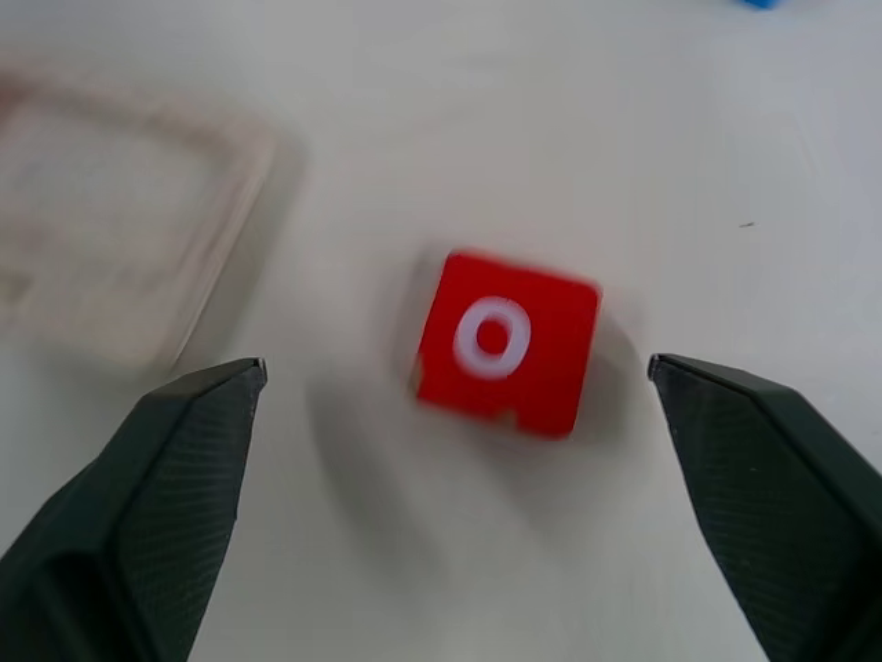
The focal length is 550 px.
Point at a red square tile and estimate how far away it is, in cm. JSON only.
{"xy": [510, 327], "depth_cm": 12.1}
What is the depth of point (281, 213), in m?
0.139
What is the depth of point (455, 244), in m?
0.134
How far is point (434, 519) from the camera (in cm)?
12.1
